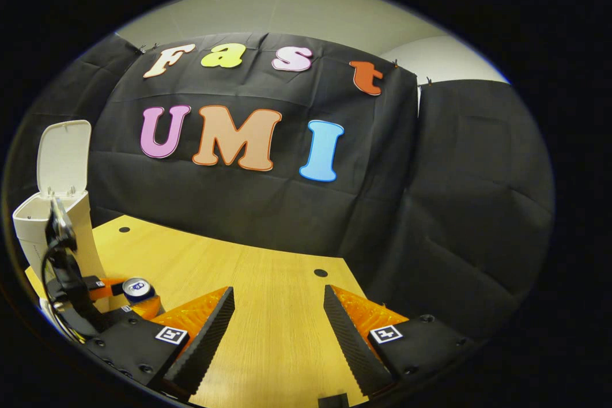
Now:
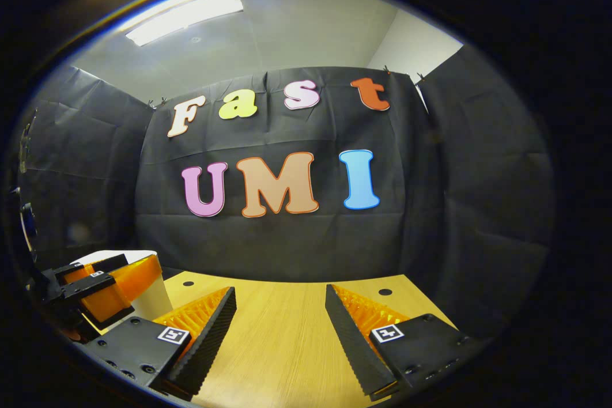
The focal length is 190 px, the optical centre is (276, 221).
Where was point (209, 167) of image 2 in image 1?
[172, 109]
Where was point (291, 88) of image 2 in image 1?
[285, 51]
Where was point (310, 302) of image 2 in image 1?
[243, 266]
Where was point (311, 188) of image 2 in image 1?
[270, 147]
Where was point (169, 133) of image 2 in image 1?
[145, 74]
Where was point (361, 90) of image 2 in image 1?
[358, 71]
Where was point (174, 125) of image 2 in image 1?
[154, 67]
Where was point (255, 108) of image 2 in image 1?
[240, 61]
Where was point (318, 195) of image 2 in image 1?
[276, 155]
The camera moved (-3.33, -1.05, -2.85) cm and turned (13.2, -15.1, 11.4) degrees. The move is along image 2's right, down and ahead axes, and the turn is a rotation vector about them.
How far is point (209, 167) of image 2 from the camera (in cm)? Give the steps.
In image 1: (172, 109)
Lens distortion: too large to triangulate
Depth by eye ~ 85.5 cm
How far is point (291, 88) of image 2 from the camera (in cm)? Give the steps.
In image 1: (285, 51)
Lens distortion: too large to triangulate
Depth by eye ~ 74.8 cm
